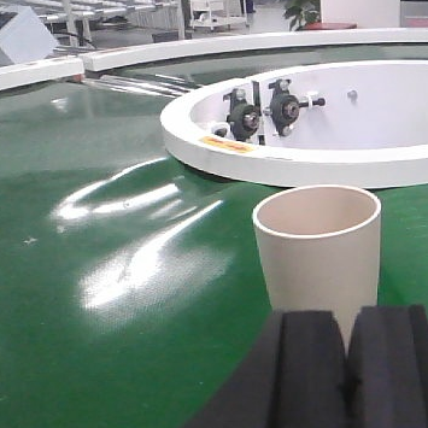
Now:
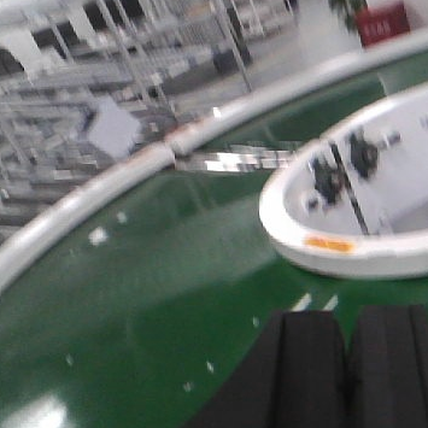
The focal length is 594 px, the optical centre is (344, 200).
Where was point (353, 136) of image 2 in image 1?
[278, 83]
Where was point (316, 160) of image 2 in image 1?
[234, 90]
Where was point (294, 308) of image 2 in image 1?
[172, 197]
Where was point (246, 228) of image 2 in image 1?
[142, 135]
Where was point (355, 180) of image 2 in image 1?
[269, 129]
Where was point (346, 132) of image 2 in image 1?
[272, 77]
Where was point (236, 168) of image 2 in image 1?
[147, 91]
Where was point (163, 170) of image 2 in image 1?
[67, 78]
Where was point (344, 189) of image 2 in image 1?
[255, 133]
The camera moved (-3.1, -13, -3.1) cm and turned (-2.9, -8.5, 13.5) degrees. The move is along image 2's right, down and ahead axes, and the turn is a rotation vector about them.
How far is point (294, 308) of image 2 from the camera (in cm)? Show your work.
In image 1: (172, 197)
Lens distortion: small
Corrected for the turn = (172, 197) rotated by (2.9, 8.5, -13.5) degrees = (264, 197)
Shift in y = 197 - 308 = -111 px
Pixels from centre = 197 - 200 = -3 px
Depth = (focal length × move down - pixels from centre × move ahead) / shift = (594 × (-13) - (-3) × (-3.1)) / (-111) = (-7722 - 9.3) / (-111) = -7731.3 / (-111) = 69.7 cm
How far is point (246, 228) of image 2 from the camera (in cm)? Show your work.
In image 1: (142, 135)
Lens distortion: small
Corrected for the turn = (142, 135) rotated by (2.9, 8.5, -13.5) degrees = (222, 145)
Shift in y = 145 - 228 = -83 px
Pixels from centre = 145 - 200 = -55 px
Depth = (focal length × move down - pixels from centre × move ahead) / shift = (594 × (-13) - (-55) × (-3.1)) / (-83) = (-7722 - 170.5) / (-83) = -7892.5 / (-83) = 95.1 cm
